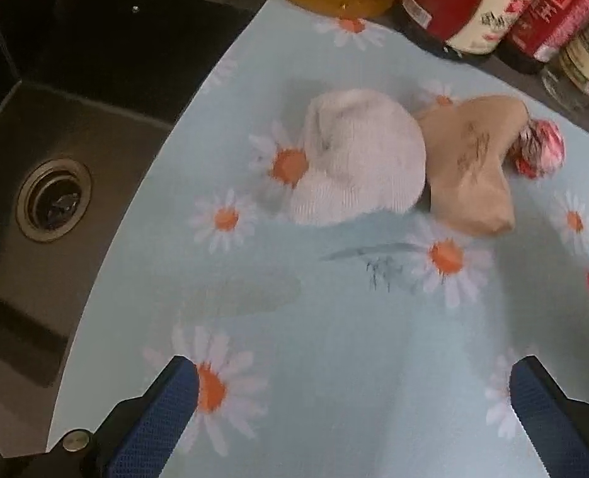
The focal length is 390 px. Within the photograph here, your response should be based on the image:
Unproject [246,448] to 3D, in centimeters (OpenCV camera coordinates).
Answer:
(-2.7, 10.3, 17.2)

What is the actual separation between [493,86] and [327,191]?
0.22 meters

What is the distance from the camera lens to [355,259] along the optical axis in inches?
8.50

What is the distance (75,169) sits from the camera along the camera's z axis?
42.4 centimetres

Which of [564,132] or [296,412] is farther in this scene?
[564,132]

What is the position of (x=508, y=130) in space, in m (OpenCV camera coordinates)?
(0.118, -0.064, 0.190)

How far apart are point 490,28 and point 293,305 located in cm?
26.2

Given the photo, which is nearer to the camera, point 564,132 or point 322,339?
point 322,339

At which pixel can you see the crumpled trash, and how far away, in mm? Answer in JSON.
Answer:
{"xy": [418, 160], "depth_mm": 196}

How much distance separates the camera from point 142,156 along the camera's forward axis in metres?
0.44

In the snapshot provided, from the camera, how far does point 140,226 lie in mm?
205

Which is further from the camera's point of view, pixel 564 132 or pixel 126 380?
pixel 564 132

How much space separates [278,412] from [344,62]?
0.794ft

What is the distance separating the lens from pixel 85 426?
0.16 metres

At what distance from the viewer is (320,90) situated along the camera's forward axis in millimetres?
258

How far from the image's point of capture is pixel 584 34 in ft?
0.78

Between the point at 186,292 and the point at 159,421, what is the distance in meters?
0.11

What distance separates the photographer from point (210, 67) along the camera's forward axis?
34.9 centimetres
